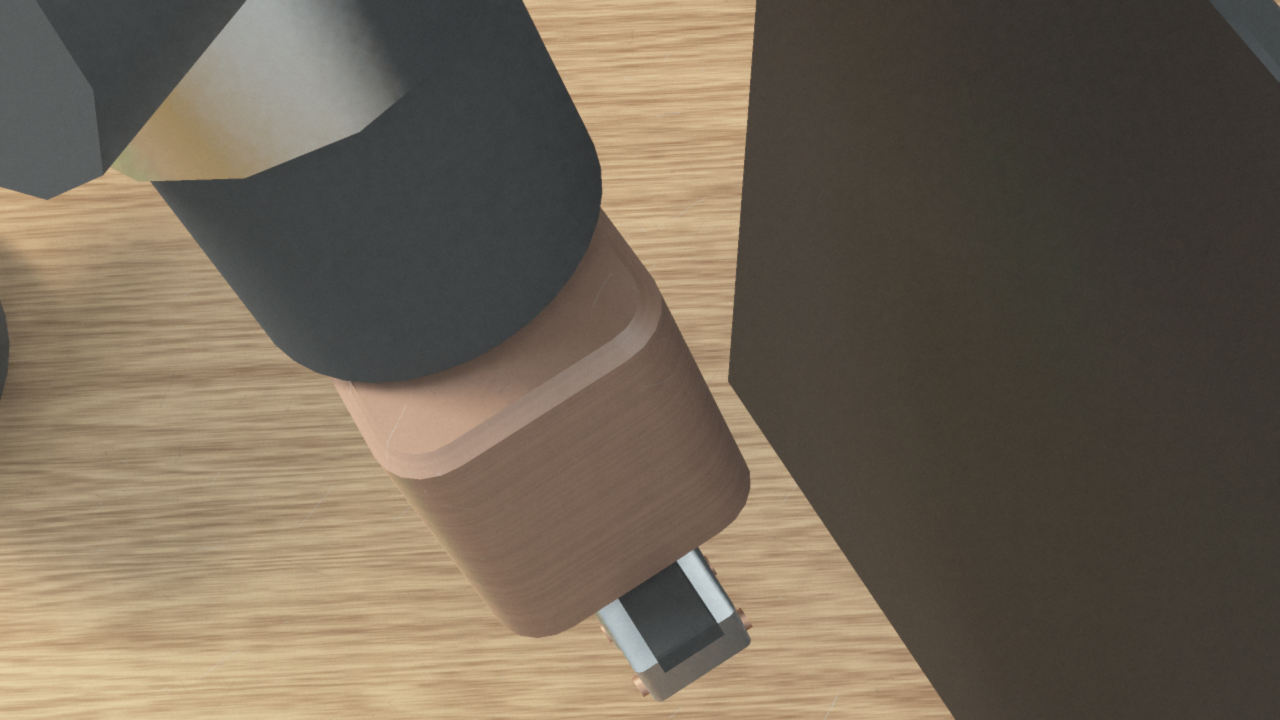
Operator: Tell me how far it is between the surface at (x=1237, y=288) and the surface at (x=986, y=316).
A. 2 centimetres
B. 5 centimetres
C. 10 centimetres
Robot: C
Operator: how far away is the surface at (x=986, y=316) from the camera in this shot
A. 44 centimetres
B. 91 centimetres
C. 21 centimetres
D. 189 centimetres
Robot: A
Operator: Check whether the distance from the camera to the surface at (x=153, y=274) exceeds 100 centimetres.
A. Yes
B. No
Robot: B
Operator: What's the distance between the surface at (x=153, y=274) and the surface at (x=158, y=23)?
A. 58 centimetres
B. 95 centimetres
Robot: A
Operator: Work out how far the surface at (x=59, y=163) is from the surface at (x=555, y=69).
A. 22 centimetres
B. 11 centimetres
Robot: B
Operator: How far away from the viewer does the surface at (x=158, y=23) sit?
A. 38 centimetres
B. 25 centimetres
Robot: B
